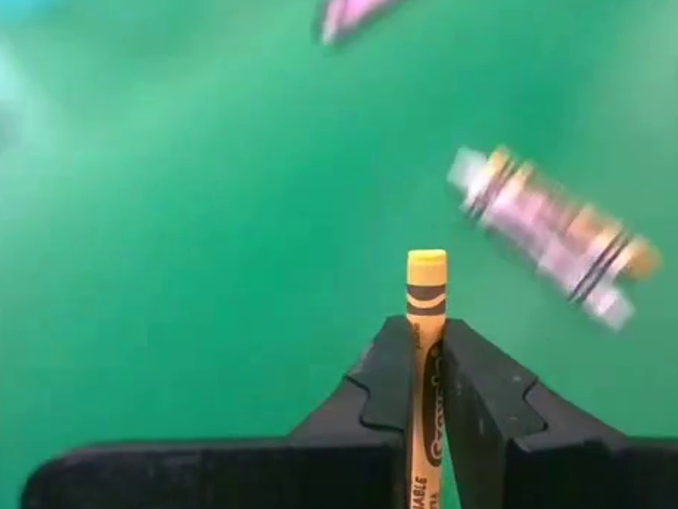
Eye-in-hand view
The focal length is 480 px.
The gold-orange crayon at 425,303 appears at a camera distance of 0.098 meters.
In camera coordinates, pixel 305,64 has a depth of 0.256 meters.
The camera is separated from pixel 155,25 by 0.266 meters.
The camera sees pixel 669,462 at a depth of 0.033 meters.
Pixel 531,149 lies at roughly 0.236 meters from the camera.
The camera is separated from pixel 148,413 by 0.207 meters.
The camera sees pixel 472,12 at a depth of 0.263 meters.
